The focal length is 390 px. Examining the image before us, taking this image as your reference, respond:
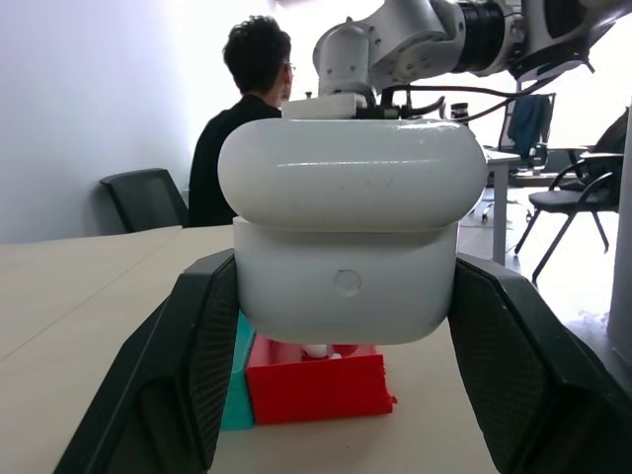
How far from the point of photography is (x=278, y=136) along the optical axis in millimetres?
78

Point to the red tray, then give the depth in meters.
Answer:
[317,380], 0.223 meters

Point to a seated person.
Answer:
(243, 110)

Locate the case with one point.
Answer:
(346, 232)

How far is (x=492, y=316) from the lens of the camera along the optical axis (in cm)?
7.2

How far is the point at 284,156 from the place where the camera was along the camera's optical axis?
0.076 metres

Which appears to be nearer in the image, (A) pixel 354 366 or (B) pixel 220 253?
(B) pixel 220 253

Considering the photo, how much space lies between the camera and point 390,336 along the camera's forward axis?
0.286 feet

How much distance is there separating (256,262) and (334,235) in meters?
0.019

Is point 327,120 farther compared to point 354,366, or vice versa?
point 354,366

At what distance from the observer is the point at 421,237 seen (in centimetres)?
8.3

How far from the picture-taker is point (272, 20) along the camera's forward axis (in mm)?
977

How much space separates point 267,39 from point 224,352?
1.038 m

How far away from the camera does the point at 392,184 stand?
7.4 cm

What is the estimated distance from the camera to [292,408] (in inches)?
9.04

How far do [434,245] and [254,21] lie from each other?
1.057m

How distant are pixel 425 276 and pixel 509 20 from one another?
319mm

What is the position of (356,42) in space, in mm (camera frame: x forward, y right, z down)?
(309, 33, -158)

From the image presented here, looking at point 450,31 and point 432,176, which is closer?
point 432,176

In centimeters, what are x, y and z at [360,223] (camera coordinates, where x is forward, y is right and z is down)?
(7.8, 0.9, -0.3)
